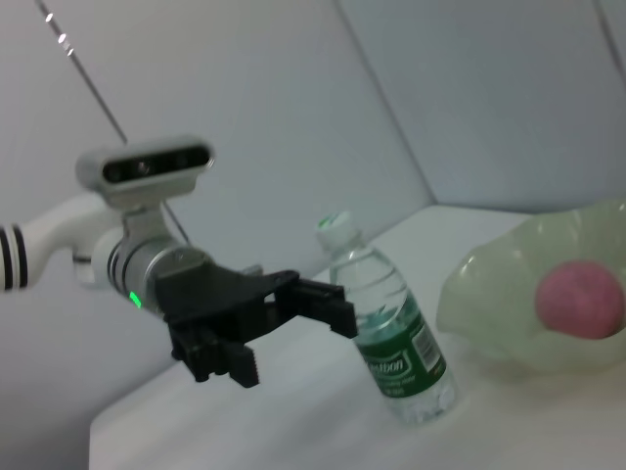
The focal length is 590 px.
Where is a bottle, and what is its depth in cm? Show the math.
Position in the image: (391, 338)
Edges: (331, 217), (434, 418)
Size in pixels = √((434 - 331)² + (418 - 217)²) = 226 px
Actual size ≈ 17.8 cm
Depth = focal length · actual size / size in pixels = 590 · 17.8 / 226 = 46.5 cm
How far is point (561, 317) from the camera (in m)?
0.45
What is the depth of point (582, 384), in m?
0.43
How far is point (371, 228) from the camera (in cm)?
93.6
